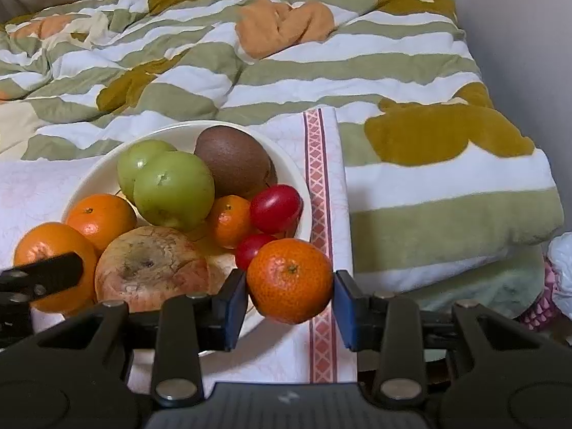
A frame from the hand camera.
depth of the kiwi: 276mm.
breadth of the cherry tomato near x=278, y=207: 36mm.
closer to camera (the large orange near x=289, y=279 vs the cherry tomato near x=278, y=207): The large orange.
the kiwi near x=241, y=167 distance from the cherry tomato near x=278, y=207: 50mm.
